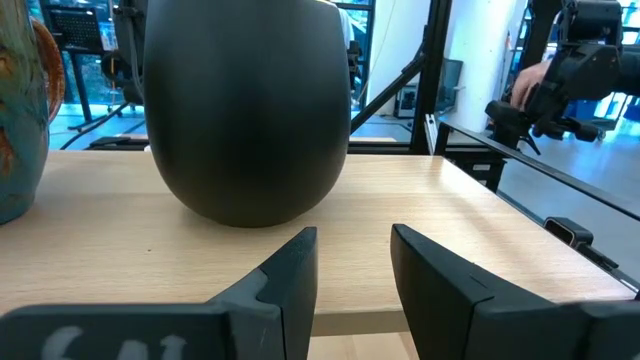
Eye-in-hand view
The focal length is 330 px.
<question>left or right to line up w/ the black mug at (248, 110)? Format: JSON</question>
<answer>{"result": "left"}</answer>
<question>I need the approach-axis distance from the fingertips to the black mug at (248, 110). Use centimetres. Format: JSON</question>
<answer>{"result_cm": 4.1}</answer>
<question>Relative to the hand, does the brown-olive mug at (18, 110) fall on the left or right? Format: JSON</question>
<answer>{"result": "left"}</answer>
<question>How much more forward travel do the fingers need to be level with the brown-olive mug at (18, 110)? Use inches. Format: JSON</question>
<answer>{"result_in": 2.2}</answer>
